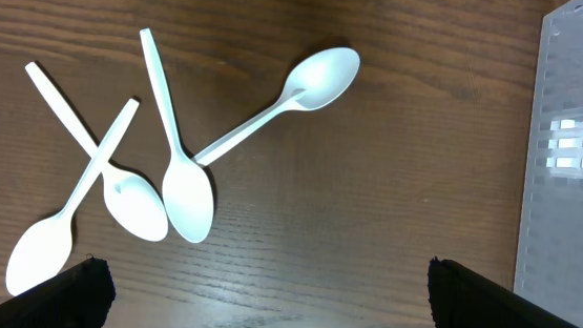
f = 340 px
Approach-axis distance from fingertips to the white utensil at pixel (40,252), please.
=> 12.7 cm
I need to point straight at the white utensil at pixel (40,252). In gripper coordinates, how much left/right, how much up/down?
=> left by 17.1 cm, then down by 10.6 cm
